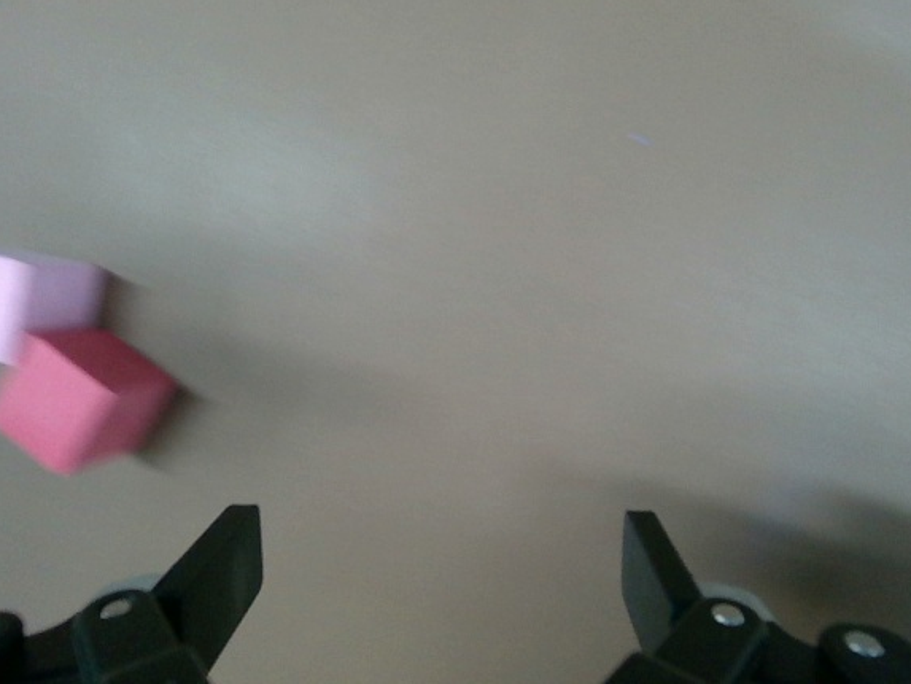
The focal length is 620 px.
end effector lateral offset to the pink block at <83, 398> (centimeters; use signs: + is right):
-21.7
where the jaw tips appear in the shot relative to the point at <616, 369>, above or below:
below
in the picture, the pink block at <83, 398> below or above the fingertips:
above
